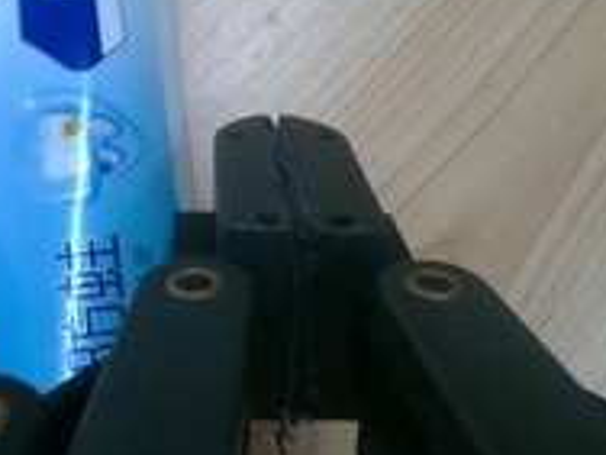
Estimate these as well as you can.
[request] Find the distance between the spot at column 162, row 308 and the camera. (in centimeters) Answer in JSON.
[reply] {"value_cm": 7.1}
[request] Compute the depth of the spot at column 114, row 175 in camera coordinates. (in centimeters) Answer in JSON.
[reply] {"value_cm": 9.5}
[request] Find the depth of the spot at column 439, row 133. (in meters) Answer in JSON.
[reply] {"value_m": 0.140}
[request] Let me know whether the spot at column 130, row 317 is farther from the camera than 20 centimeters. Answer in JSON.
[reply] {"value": false}
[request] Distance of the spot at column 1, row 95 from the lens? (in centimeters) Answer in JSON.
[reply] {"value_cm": 9.3}
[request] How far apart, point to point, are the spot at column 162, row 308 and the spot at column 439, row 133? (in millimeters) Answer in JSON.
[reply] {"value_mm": 84}
